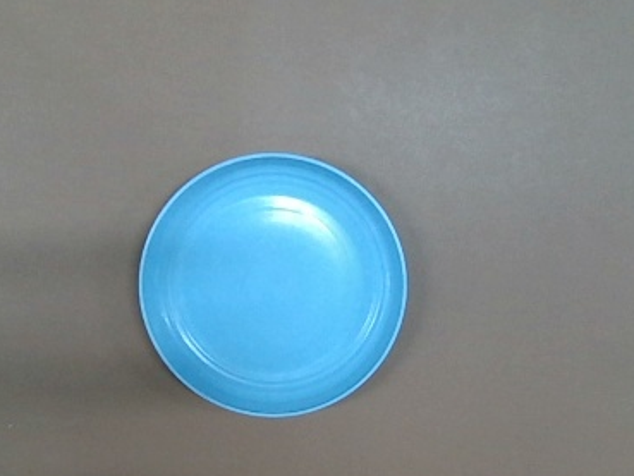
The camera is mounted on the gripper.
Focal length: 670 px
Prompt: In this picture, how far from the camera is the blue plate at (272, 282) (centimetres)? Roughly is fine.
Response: 51 centimetres.

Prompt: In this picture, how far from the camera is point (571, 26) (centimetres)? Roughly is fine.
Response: 50 centimetres.

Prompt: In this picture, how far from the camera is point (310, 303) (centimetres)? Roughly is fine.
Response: 51 centimetres.

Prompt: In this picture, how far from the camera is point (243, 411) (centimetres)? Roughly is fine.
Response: 50 centimetres.

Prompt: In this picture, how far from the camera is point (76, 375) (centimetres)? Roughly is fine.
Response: 52 centimetres.

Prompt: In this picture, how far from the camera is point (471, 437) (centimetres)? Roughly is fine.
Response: 53 centimetres.

